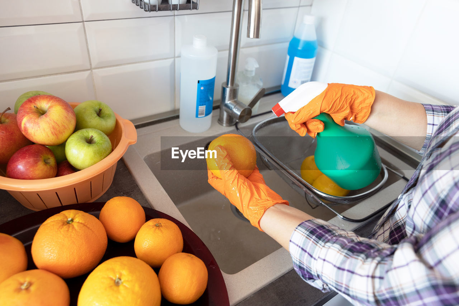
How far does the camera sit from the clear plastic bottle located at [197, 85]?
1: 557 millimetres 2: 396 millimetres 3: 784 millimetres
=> 3
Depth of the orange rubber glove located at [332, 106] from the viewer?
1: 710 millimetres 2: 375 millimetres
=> 1
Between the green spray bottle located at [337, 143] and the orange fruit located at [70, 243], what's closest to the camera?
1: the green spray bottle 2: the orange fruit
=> 2
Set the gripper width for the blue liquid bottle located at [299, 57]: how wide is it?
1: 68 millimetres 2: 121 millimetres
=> 1
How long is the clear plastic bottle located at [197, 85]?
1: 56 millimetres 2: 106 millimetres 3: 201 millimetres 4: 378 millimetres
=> 3
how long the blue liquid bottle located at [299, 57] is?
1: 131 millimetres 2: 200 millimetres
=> 2
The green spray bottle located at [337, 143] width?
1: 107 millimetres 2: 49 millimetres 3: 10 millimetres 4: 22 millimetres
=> 1
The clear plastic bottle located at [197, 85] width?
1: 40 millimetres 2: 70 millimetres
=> 2
